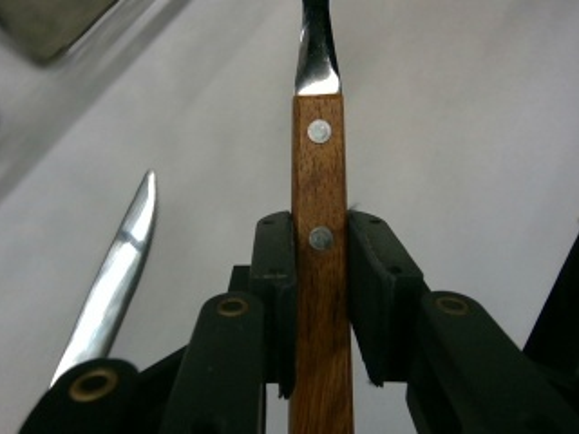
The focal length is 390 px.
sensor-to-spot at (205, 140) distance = 17 cm
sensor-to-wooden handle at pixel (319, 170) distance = 9 cm
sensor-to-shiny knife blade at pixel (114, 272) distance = 16 cm
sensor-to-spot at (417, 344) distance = 7 cm
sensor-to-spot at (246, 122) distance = 18 cm
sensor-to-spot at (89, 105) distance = 17 cm
